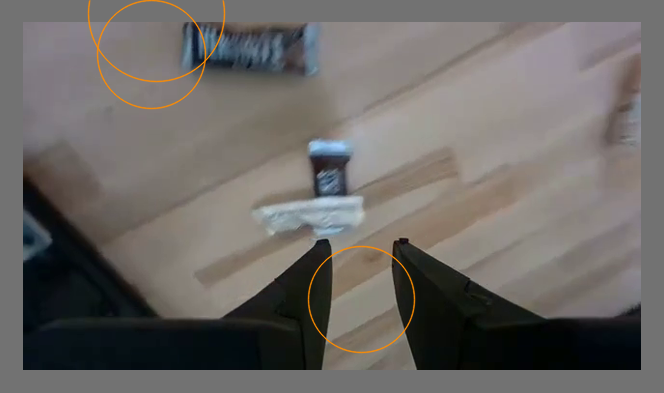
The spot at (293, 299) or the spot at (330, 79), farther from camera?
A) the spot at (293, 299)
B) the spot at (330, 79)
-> B)
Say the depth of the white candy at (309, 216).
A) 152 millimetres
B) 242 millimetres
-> B)
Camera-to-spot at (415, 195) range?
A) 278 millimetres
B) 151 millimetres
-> A)
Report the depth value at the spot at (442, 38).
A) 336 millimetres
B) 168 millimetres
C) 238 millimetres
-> C)
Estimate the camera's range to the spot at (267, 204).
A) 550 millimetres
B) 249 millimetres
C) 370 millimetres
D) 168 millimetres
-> B)
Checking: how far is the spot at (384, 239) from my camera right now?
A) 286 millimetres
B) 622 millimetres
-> A)
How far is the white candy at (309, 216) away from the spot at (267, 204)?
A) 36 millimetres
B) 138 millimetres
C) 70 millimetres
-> A)
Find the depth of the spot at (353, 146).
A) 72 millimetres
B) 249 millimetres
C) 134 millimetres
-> B)
